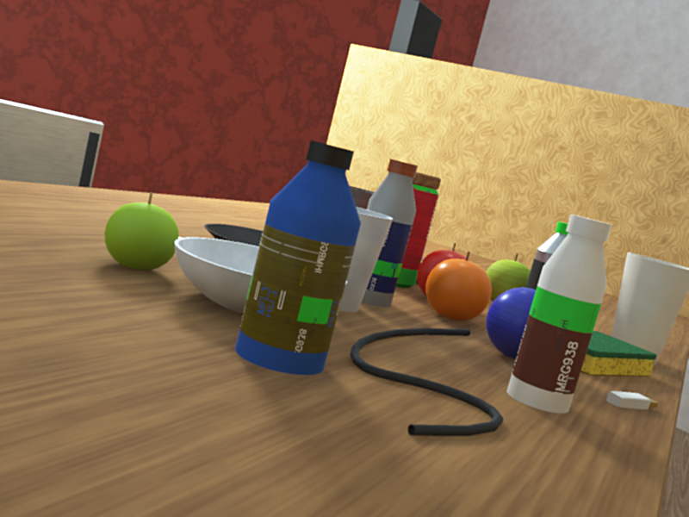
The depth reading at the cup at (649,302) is 0.84 meters.
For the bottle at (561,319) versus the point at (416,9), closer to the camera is the bottle at (561,319).
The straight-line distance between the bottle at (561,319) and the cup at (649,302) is 0.34 meters.
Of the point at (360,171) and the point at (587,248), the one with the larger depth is the point at (360,171).
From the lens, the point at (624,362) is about 0.75 meters away.
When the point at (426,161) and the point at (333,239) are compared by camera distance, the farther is the point at (426,161).
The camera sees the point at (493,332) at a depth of 0.70 meters.
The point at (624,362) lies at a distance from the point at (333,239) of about 0.40 meters.
